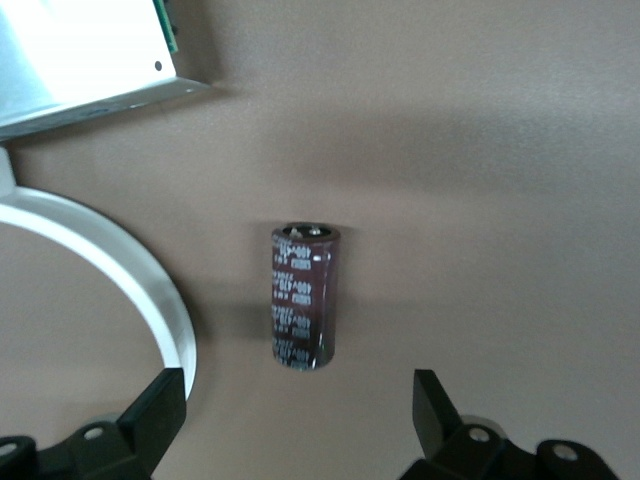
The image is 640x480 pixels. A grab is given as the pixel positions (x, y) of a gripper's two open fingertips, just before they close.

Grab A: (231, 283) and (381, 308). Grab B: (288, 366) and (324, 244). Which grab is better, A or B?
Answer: A

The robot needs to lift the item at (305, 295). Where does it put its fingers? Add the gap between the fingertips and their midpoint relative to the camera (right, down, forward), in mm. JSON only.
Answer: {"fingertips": [[254, 285], [360, 290]], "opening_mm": 50, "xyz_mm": [-7, 21, 185]}

